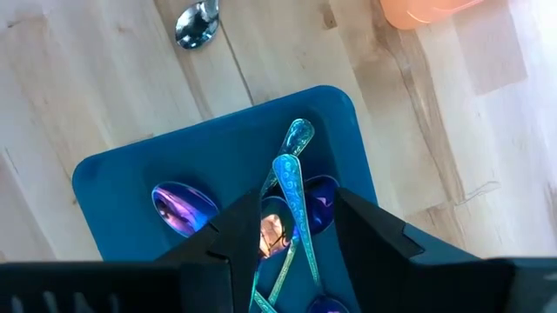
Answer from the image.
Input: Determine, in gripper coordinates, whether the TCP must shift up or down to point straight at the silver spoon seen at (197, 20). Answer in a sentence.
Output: The gripper should go up.
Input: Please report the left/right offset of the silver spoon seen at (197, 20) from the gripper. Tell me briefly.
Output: 7.5 centimeters left, approximately.
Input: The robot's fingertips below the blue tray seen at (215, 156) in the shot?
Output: Yes.
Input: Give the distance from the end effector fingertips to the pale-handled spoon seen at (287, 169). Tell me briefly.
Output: Estimated at 10.4 centimeters.
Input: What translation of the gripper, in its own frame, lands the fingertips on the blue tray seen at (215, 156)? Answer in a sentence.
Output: It's 6.4 centimeters left, 2.8 centimeters down and 13.1 centimeters forward.
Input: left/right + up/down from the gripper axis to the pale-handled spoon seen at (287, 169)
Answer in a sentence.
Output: It's 0.4 centimeters left and 2.7 centimeters down.
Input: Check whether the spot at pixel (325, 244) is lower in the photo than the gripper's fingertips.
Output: Yes.
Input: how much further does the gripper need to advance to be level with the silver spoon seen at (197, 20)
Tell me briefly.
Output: About 15.6 centimeters along the axis.
